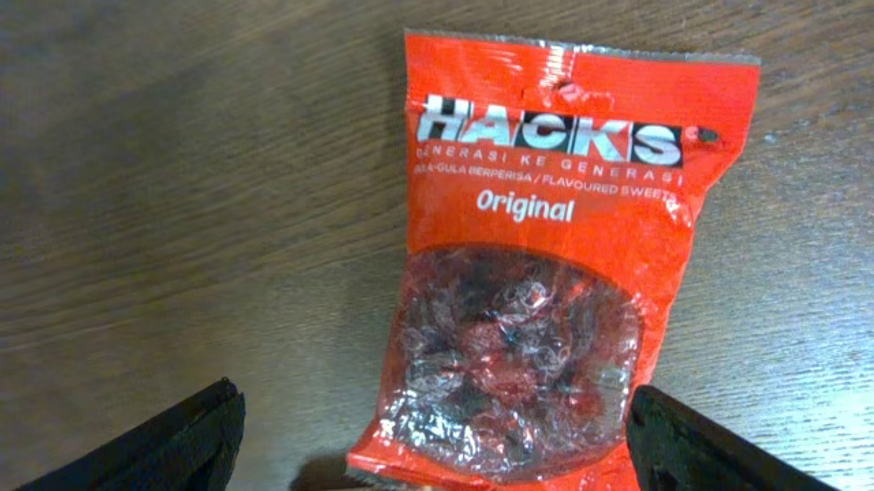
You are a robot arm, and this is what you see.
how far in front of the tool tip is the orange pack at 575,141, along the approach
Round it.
0.07 metres
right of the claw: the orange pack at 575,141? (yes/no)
yes
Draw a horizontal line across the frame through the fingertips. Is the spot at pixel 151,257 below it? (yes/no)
no
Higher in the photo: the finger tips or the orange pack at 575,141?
the orange pack at 575,141
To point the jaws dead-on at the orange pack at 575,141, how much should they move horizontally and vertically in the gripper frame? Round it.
right: 0.05 metres, up: 0.04 metres
